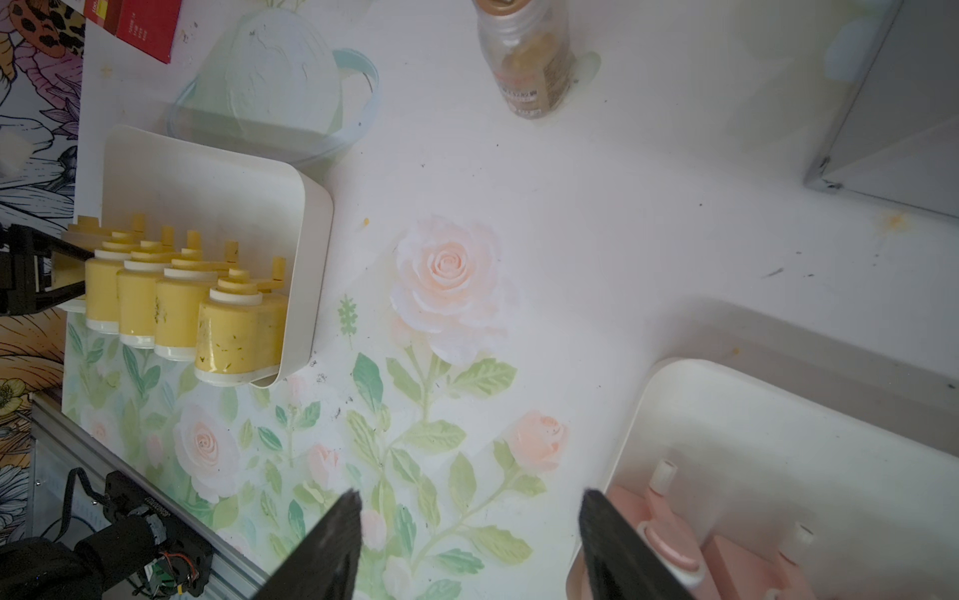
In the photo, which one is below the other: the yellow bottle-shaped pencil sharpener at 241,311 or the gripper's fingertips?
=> the gripper's fingertips
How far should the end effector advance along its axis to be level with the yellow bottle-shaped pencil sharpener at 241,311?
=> 17.1 centimeters
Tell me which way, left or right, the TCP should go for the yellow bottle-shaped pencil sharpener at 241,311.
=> left
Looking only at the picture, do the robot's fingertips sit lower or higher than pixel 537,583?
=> higher
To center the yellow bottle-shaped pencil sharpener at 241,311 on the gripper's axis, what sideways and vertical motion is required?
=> left 18.1 centimeters, then down 2.8 centimeters
